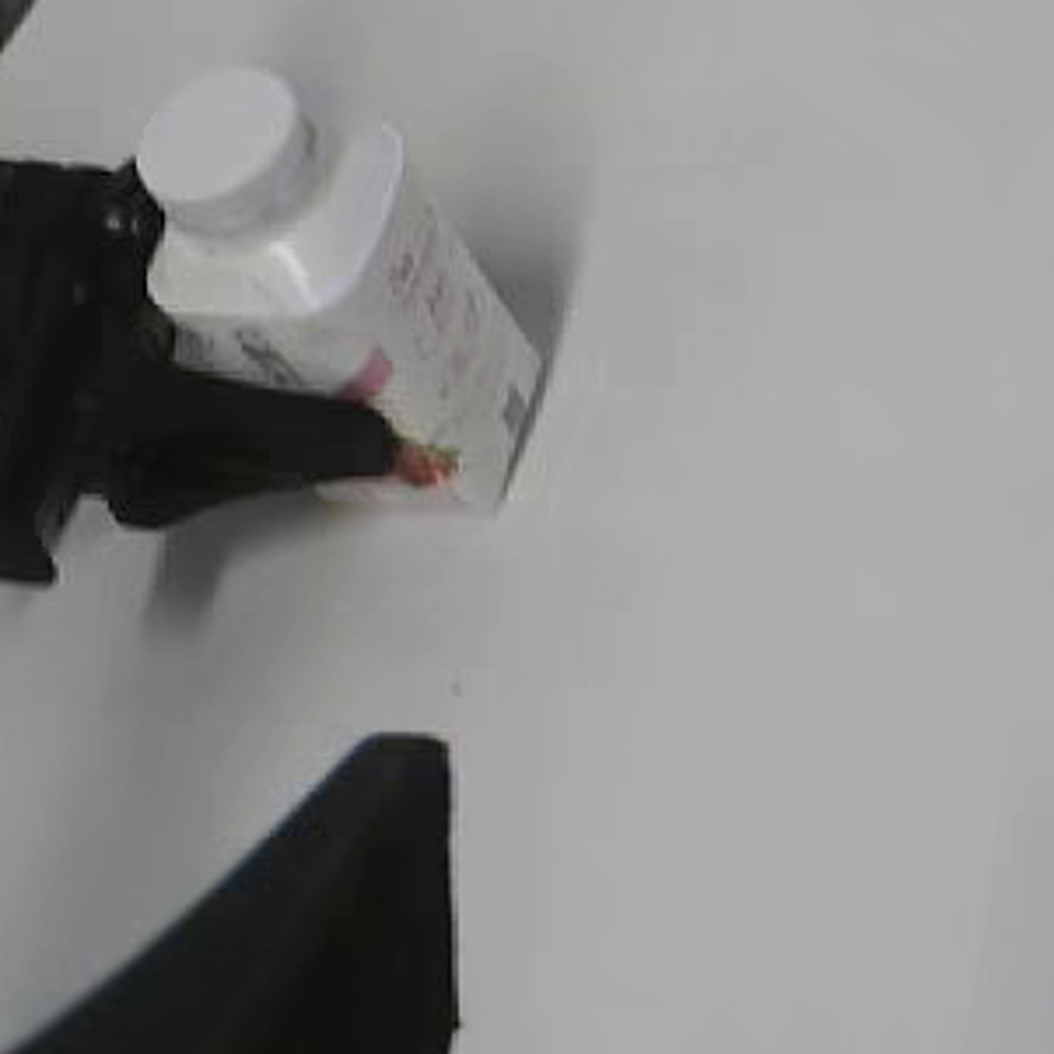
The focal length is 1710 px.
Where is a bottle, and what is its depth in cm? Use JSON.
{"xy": [309, 274], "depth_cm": 39.7}
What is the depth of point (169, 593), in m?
0.487
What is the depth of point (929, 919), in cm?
38.8
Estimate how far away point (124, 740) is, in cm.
46.7
